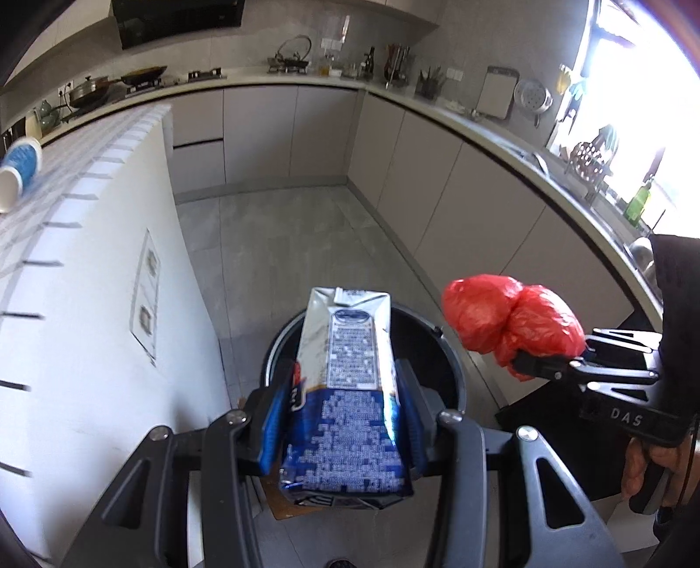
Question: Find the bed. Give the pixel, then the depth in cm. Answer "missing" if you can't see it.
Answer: missing

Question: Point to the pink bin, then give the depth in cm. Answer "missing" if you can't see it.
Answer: missing

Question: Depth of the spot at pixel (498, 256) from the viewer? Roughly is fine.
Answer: 80cm

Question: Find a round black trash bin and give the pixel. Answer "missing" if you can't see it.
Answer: (446, 350)

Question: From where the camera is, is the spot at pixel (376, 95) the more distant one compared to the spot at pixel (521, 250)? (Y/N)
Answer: Y

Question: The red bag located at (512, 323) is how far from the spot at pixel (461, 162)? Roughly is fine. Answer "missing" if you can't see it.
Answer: 93cm

